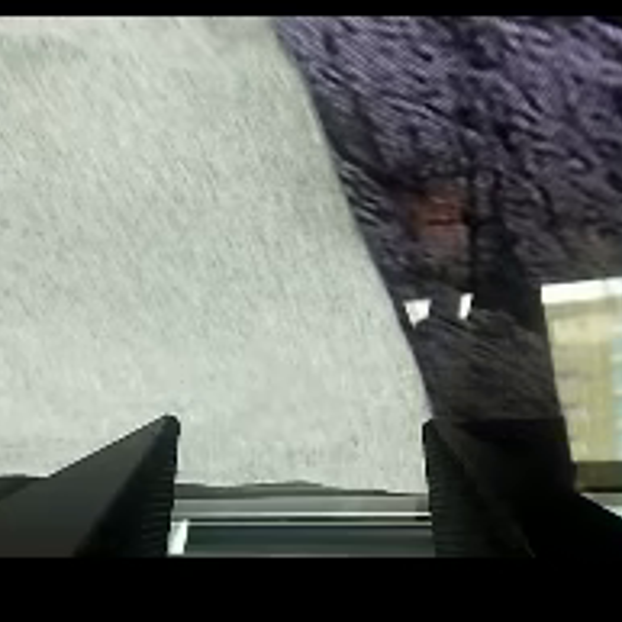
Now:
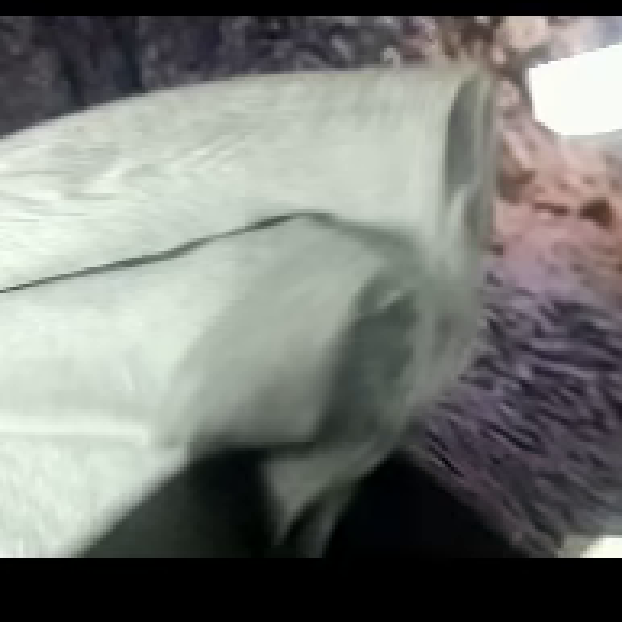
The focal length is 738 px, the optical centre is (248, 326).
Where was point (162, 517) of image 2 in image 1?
on the gripper
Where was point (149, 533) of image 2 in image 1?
on the gripper
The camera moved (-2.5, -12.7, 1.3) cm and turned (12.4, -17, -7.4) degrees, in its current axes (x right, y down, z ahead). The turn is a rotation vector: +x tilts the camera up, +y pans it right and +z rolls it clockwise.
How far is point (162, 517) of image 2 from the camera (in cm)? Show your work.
Match in image 1: it moves with the camera, so can't triangulate
Depth by eye ≈ 11.3 cm
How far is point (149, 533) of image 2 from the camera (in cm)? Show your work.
Match in image 1: it moves with the camera, so can't triangulate
Depth by eye ≈ 10.9 cm
